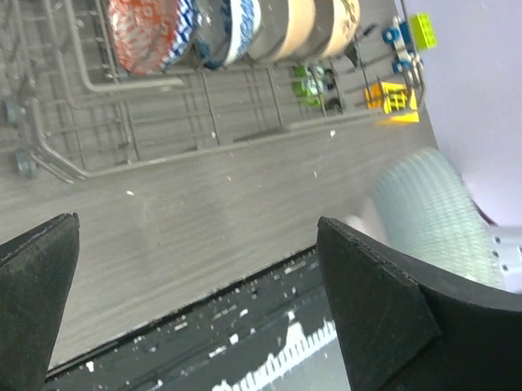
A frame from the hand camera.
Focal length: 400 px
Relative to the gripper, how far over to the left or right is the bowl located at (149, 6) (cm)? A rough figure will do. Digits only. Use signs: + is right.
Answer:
-5
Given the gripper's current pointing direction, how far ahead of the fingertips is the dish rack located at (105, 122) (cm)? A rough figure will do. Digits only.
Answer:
26
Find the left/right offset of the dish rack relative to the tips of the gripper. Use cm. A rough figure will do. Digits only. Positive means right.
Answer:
-11
